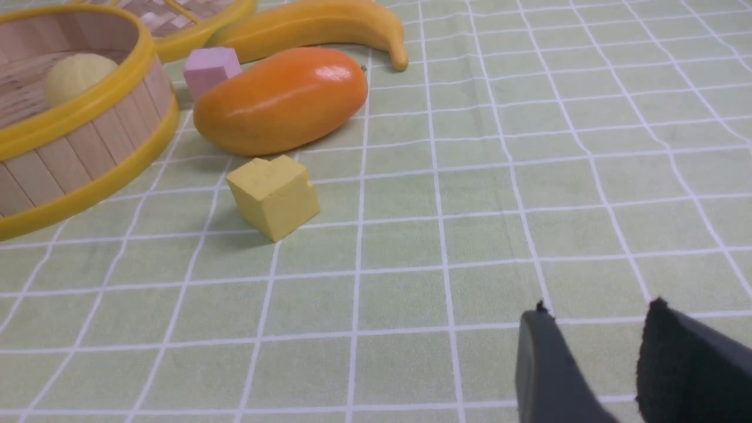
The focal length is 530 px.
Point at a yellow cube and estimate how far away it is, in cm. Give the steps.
Location: (272, 190)
Endpoints: (254, 158), (295, 229)
Apparent size = sqrt((295 - 254)^2 + (229 - 158)^2) = 82 px
Actual size: about 5.0 cm
Depth = focal length * actual size / apparent size = 530 * 5.0 / 82 = 32.3 cm
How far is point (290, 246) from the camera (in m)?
0.317
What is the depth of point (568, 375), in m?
0.086
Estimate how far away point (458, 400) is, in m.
0.237
